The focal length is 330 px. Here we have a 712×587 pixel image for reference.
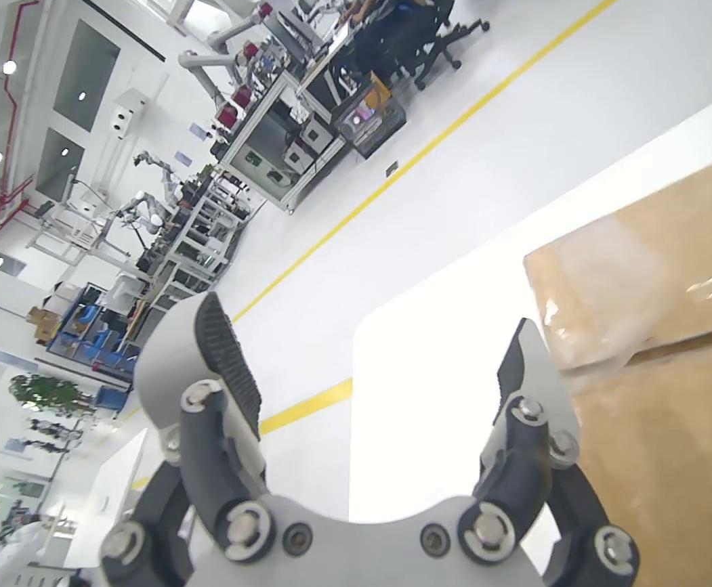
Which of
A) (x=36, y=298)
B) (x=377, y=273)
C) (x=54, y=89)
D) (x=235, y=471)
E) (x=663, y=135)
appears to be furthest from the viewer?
(x=54, y=89)

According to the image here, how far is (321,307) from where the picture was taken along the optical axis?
2.16 m

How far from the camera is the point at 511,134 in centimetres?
158.9

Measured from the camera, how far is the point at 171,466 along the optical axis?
0.08m

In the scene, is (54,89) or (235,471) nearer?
(235,471)

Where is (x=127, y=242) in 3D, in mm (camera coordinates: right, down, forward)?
(-3410, -770, 4873)

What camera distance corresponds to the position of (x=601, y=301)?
0.21m

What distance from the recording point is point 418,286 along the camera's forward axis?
0.62m

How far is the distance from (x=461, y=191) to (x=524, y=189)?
0.36 m

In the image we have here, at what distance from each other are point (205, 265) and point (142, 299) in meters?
1.01

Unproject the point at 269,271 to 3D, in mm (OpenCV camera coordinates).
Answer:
(-849, -213, 3244)

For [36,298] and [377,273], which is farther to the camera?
[36,298]

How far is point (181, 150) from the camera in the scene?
5.92m

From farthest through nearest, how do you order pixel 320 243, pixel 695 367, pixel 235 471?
pixel 320 243 → pixel 695 367 → pixel 235 471

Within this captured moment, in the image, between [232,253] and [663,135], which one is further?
[232,253]

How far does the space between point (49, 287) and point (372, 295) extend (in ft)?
18.60

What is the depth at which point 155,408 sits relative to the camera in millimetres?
89

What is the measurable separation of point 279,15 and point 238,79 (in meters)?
0.96

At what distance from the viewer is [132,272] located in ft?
15.43

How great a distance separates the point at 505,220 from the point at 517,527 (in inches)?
57.98

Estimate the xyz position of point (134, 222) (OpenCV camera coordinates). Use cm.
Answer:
(-306.8, -98.6, 453.0)

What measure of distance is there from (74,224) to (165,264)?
1524mm

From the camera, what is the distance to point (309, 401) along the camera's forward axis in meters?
1.77
